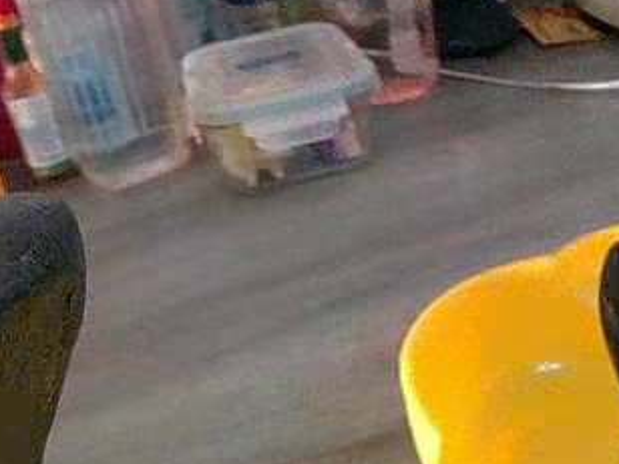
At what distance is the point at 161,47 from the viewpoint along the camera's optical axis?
52.1 cm

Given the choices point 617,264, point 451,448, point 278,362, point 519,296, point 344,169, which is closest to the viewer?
point 617,264

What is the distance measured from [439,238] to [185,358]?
0.136 metres

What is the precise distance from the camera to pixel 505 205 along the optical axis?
0.416m

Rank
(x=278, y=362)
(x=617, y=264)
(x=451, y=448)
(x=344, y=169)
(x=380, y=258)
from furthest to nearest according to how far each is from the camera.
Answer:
(x=344, y=169) → (x=380, y=258) → (x=278, y=362) → (x=451, y=448) → (x=617, y=264)

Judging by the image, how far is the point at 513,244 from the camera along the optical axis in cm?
38.3

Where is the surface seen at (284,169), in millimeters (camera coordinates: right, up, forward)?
(-15, 36, 466)

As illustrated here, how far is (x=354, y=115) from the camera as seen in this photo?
466mm

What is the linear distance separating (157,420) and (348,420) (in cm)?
7.4

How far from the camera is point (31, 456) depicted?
0.084 metres

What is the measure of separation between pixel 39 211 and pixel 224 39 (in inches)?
23.48

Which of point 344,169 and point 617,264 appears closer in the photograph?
point 617,264

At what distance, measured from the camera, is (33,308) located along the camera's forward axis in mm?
81

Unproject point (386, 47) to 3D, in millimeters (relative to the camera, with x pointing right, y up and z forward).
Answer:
(54, 131, 572)

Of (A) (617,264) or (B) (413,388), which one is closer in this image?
(A) (617,264)

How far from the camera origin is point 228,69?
1.662 ft

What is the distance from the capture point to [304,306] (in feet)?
1.206

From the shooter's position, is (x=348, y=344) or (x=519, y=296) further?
(x=348, y=344)

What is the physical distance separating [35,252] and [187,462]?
0.222 meters

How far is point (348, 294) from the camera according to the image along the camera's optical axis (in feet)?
1.213

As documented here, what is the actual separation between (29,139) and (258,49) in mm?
163

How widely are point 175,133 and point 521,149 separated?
219 mm

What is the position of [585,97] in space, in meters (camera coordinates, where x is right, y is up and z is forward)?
(0.175, 0.086, 0.519)
